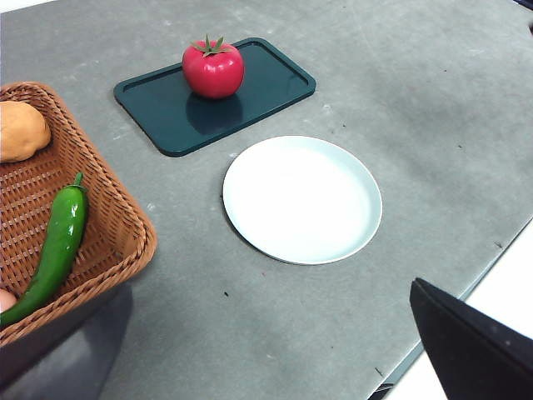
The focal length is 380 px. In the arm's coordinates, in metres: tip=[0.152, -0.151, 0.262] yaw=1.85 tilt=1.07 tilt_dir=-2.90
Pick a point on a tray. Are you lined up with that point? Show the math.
Tray: at (167, 117)
Going straight down, the gripper lands: below the picture
Offset right in the picture: about -0.128 m
Offset up in the picture: about 0.365 m
Picture right, in the arm's axes = (cos(yaw), sin(yaw)) = (cos(1.85), sin(1.85)) = (-0.276, 0.961)
Picture up, in the arm's axes = (-sin(yaw), cos(yaw)) = (-0.961, -0.276)
Move = offset right * picture right + offset up * picture up = -0.128 * (-0.276, 0.961) + 0.365 * (-0.961, -0.276) = (-0.315, -0.224) m
Target = tip + move = (0.152, -0.151) + (-0.315, -0.224) = (-0.163, -0.375) m
Length of the move = sqrt((-0.315)^2 + (-0.224)^2) = 0.387 m
Lined up (within 0.02 m)? 0.387 >= 0.02, so no
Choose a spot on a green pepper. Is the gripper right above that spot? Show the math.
Green pepper: at (58, 242)
Going straight down, the gripper lands: below the picture
Offset right in the picture: about -0.187 m
Offset up in the picture: about 0.144 m
Picture right, in the arm's axes = (cos(yaw), sin(yaw)) = (cos(1.85), sin(1.85)) = (-0.276, 0.961)
Picture up, in the arm's axes = (-sin(yaw), cos(yaw)) = (-0.961, -0.276)
Move = offset right * picture right + offset up * picture up = -0.187 * (-0.276, 0.961) + 0.144 * (-0.961, -0.276) = (-0.087, -0.219) m
Target = tip + move = (0.152, -0.151) + (-0.087, -0.219) = (0.065, -0.370) m
Length of the move = sqrt((-0.087)^2 + (-0.219)^2) = 0.236 m
Lined up (within 0.02 m)? 0.236 >= 0.02, so no
